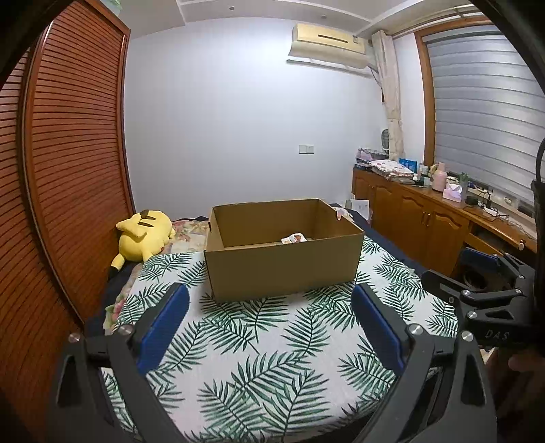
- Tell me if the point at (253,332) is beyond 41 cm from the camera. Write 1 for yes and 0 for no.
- 0
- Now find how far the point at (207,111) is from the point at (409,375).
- ~218.3 cm
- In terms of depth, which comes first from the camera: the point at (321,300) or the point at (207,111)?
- The point at (321,300)
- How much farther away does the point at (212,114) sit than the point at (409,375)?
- ~174.2 cm
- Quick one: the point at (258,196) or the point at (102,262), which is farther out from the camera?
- The point at (258,196)
